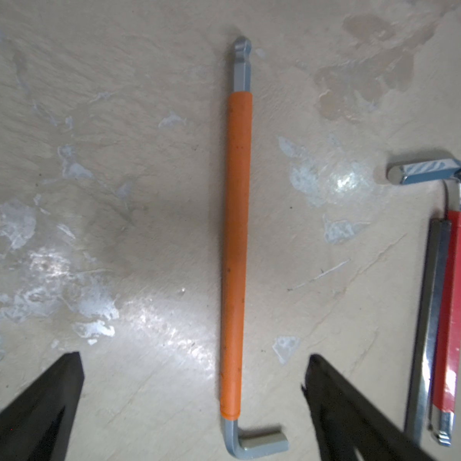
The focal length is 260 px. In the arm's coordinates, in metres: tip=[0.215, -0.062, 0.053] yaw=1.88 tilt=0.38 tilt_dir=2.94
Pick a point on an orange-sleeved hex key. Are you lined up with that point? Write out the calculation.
Orange-sleeved hex key: pixel (236, 259)
Spot straight below the gripper: (174, 314)
Offset right in the image ≈ 0.029 m
Offset up in the image ≈ 0.029 m
Image right, in the arm's axes = (cos(yaw), sin(yaw)) = (cos(1.88), sin(1.88)) = (-0.304, 0.953)
Image up, in the arm's axes = (-sin(yaw), cos(yaw)) = (-0.953, -0.304)
Move = offset right × image right + offset up × image up = 0.029 × (-0.304, 0.953) + 0.029 × (-0.953, -0.304) = (-0.036, 0.019) m
New position = tip + move = (0.215, -0.062) + (-0.036, 0.019) = (0.179, -0.043) m
Length of the move = √((-0.036)² + 0.019²) = 0.041 m
Lined up (within 0.02 m)? 0.041 ≥ 0.02, so no
